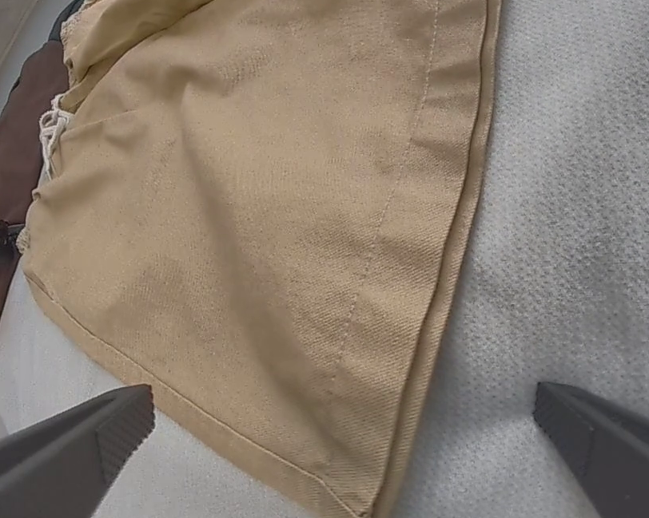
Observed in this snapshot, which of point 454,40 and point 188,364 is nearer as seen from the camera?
point 454,40

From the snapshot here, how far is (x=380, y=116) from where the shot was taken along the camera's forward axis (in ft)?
0.421

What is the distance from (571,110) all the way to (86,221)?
0.929ft

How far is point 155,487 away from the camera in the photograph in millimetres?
165

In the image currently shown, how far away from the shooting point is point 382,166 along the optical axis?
0.401ft

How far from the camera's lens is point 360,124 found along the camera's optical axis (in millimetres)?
133

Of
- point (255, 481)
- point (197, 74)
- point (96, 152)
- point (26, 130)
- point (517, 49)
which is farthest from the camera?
point (26, 130)

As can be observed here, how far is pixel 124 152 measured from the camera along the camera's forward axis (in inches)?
9.77

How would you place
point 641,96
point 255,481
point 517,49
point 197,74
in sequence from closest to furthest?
1. point 641,96
2. point 517,49
3. point 255,481
4. point 197,74

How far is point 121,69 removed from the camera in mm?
279

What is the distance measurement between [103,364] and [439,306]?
0.592 feet

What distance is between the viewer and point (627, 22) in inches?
3.10

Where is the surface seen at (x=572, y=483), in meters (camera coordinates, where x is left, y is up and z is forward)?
(-0.050, -0.048, 0.074)

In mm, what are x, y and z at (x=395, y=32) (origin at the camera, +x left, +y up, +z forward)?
(-25, 80, 131)

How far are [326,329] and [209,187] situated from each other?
0.292ft

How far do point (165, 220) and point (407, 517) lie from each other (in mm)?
164

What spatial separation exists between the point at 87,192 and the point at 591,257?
30.3 centimetres

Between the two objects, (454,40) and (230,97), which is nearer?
(454,40)

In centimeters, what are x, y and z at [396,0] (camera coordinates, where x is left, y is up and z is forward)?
(-2.7, 9.5, 13.3)

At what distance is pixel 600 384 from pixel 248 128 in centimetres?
15.3

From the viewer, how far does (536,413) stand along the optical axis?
0.266ft

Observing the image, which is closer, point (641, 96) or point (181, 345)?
point (641, 96)

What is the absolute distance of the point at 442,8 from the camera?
0.119 metres
